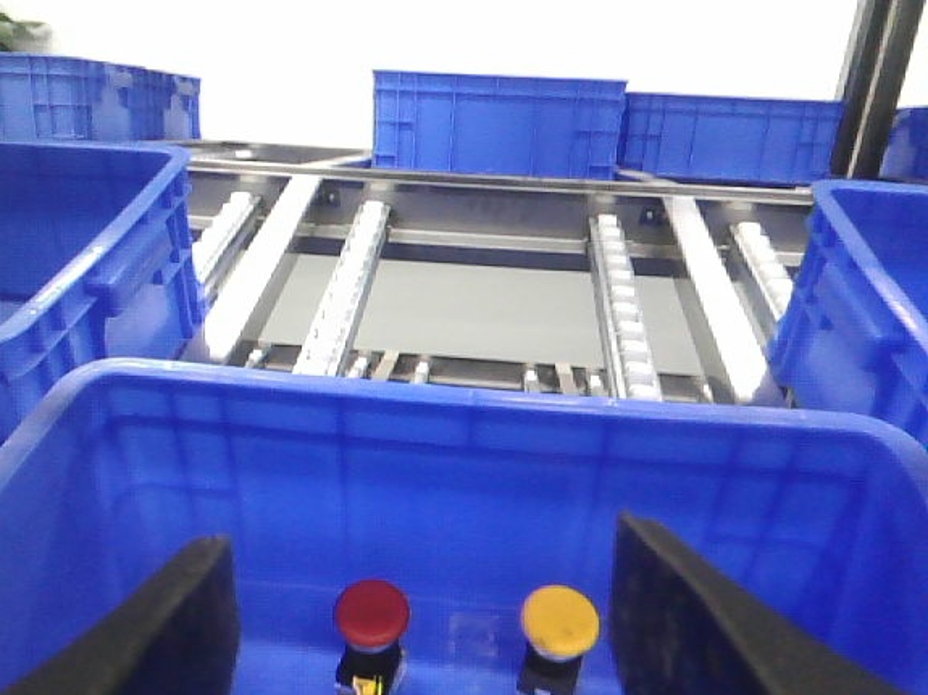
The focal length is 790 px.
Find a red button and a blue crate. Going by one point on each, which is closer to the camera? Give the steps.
Red button: at (370, 613), depth ≈ 40.5 cm
Blue crate: at (488, 124), depth ≈ 137.4 cm
Comparison: 40.5 < 137.4
Closer: red button
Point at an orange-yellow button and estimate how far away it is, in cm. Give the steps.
Pixel: (560, 616)
Opposite edges: (542, 587), (576, 654)
Apparent size = √((576 - 542)² + (654 - 587)²) = 75 px
True size ≈ 3.7 cm
Distance = focal length · true size / apparent size = 790 · 3.7 / 75 = 39.0 cm
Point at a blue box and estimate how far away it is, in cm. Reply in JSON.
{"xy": [44, 257], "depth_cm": 76.4}
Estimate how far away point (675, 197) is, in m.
1.02
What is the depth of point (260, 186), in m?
1.06
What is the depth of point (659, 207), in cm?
102.0
